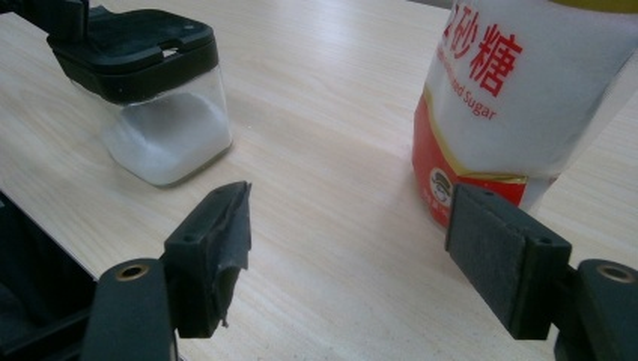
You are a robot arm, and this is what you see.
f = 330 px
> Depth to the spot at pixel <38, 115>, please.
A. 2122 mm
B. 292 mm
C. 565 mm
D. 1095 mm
B.
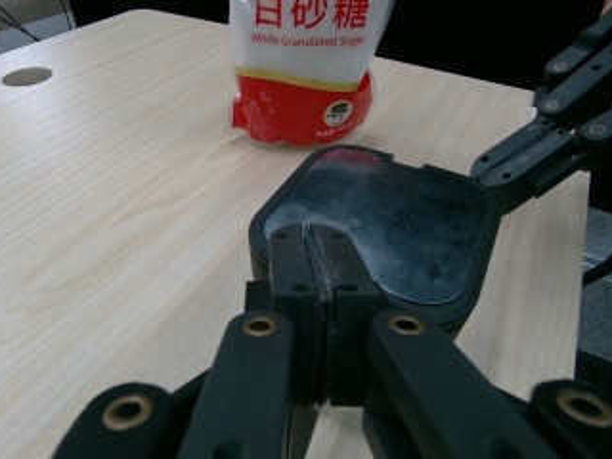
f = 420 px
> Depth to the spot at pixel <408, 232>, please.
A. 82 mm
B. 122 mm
B.
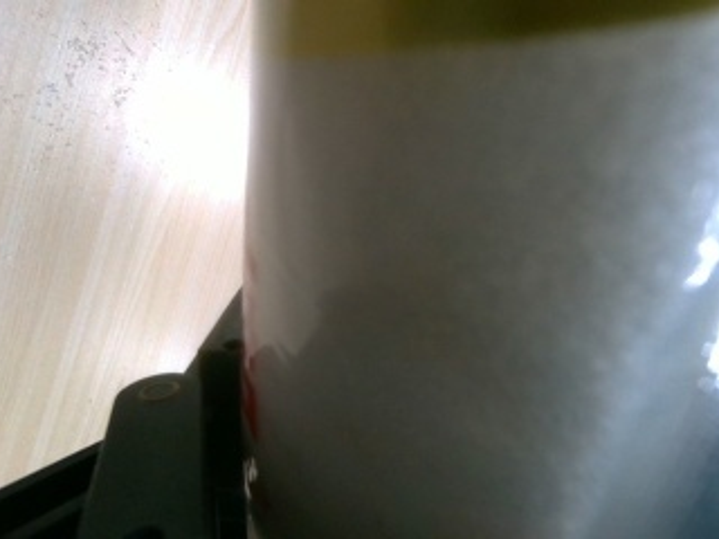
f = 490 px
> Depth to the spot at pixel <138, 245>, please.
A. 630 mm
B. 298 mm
B.
